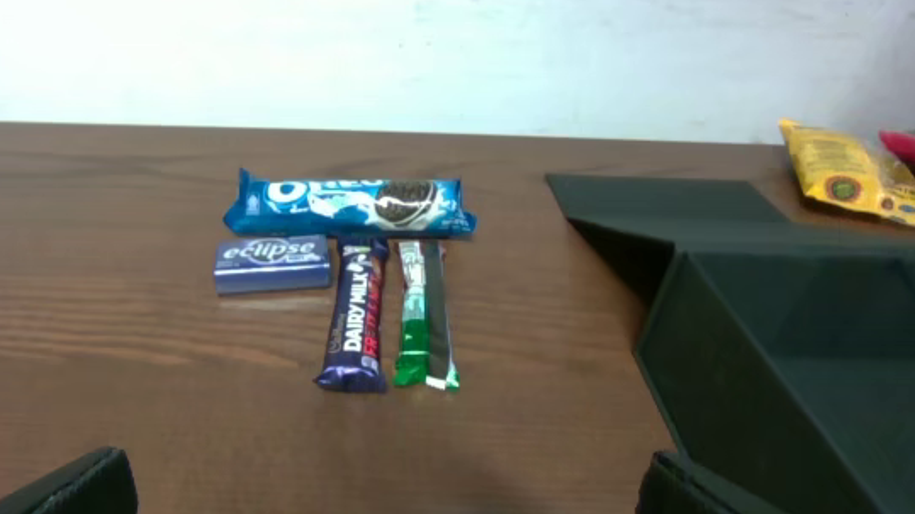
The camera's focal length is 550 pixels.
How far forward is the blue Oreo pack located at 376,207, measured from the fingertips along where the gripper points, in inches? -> About 12.7 inches, forward only.
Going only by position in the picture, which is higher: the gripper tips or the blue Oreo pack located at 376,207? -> The blue Oreo pack located at 376,207 is higher in the picture.
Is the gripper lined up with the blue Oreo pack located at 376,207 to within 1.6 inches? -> No.
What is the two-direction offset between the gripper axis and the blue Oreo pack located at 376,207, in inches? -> It's 0.2 inches left and 2.2 inches down in the gripper's frame.
